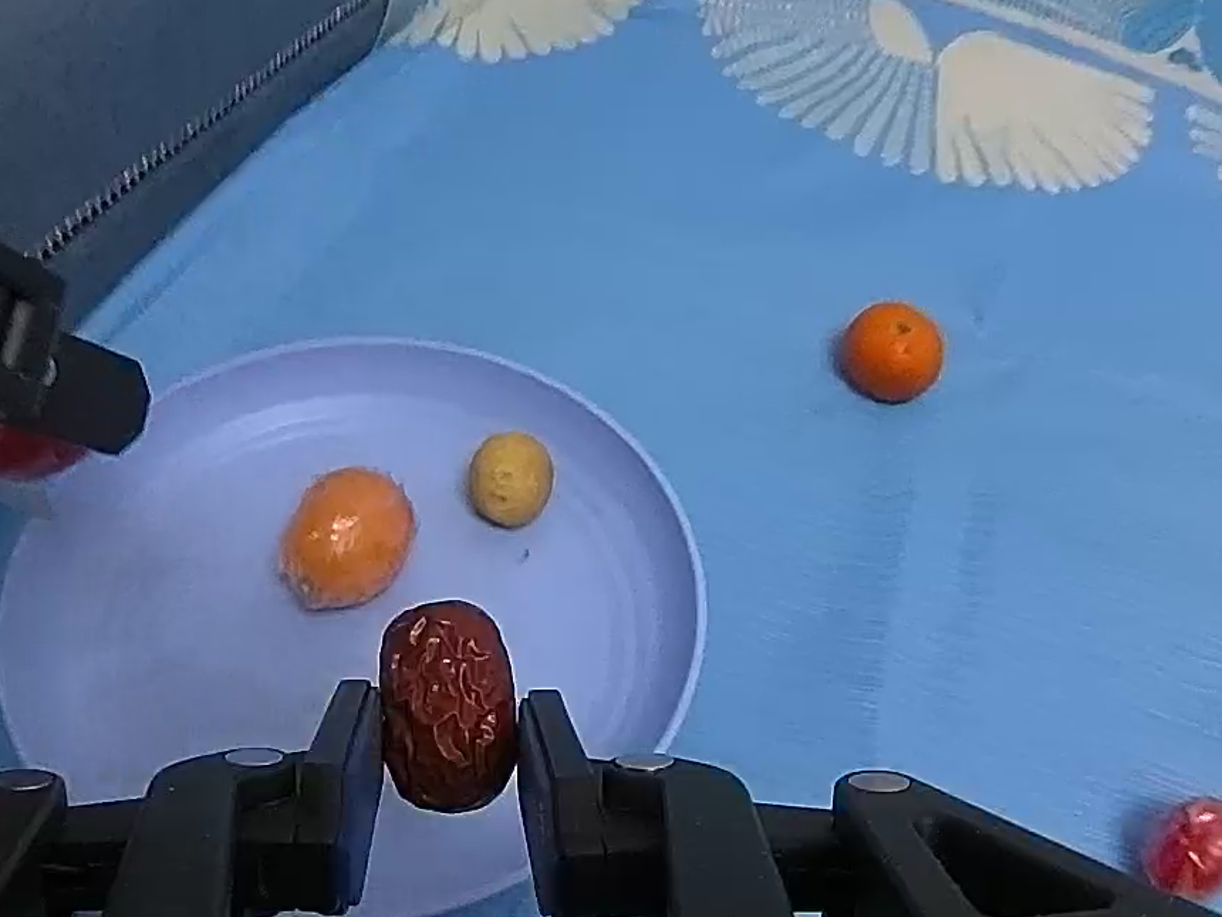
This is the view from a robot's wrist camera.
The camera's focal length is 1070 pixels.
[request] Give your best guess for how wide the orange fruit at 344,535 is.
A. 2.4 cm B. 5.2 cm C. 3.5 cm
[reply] C
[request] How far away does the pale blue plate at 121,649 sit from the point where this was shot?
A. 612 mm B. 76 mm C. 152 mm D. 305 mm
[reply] D
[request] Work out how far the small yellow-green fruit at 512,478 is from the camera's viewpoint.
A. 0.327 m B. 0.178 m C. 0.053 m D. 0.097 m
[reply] A
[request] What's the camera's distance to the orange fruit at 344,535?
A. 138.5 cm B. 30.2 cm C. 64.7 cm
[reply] B
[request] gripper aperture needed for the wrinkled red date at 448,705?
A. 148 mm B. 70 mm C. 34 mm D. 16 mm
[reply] D
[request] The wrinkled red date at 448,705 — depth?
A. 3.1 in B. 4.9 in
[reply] B
